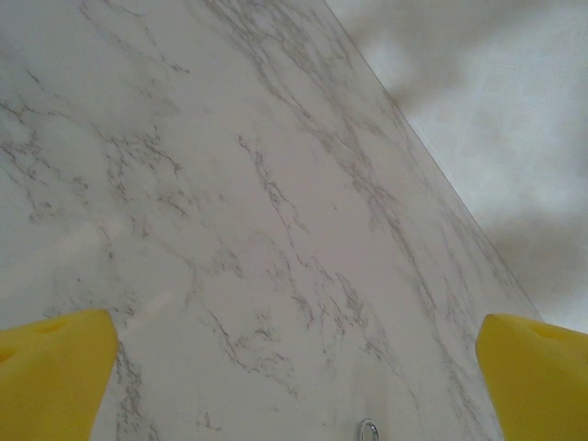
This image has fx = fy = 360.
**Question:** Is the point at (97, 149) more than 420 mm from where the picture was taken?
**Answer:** No.

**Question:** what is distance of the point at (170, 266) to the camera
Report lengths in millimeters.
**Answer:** 212 mm.

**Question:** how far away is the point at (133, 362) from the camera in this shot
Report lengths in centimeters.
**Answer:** Looks like 18.0 cm.

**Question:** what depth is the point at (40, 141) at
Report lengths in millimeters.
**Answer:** Estimated at 193 mm.

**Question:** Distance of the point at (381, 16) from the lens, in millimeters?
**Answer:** I'd estimate 497 mm.

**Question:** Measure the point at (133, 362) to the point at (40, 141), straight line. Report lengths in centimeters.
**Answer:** They're about 12.9 cm apart.

